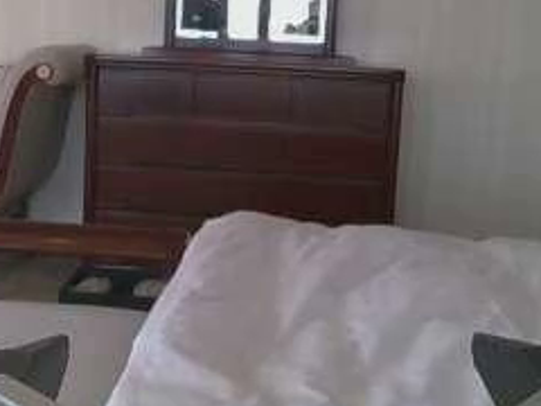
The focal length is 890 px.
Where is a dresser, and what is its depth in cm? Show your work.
Position in the image: (199, 136)
Edges: (89, 135), (398, 144)
Size in the image = √((398 − 89)² + (144 − 135)²) = 309 px
Physical size ≈ 111.8 cm
Depth = focal length × physical size ÷ size in the image = 890 × 111.8 ÷ 309 = 322.0 cm
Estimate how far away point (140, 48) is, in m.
3.675
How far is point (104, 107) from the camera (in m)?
3.227
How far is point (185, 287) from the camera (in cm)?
125.2
